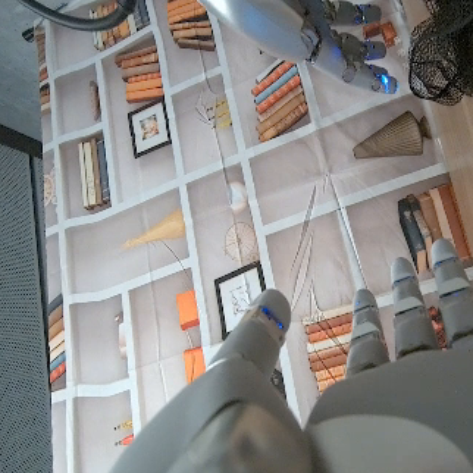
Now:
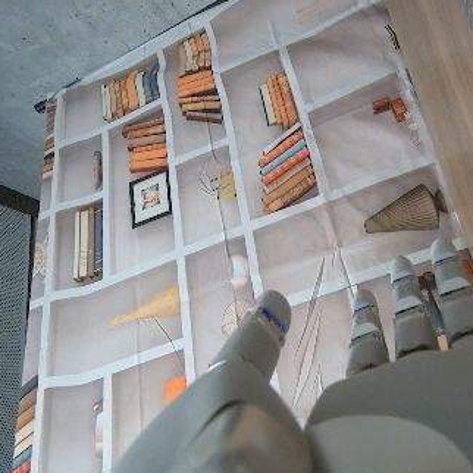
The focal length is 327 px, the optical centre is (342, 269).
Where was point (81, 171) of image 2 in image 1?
[79, 102]
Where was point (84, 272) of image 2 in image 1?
[93, 201]
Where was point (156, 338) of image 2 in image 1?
[165, 258]
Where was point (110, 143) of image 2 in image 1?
[105, 73]
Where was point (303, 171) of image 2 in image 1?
[295, 99]
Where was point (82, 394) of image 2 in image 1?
[104, 308]
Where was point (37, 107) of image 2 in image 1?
[25, 36]
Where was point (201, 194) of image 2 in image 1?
[198, 123]
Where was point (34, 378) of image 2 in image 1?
[59, 296]
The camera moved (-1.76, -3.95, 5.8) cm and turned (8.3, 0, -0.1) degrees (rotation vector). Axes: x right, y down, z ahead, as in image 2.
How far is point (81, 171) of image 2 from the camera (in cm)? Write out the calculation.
Match in image 1: (79, 102)
Lens distortion: small, but non-square pixels can throw off triangulation
Estimated depth ≈ 75.7 cm
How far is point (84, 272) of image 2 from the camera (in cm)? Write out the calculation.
Match in image 1: (93, 201)
Lens distortion: small, but non-square pixels can throw off triangulation
Estimated depth ≈ 66.3 cm
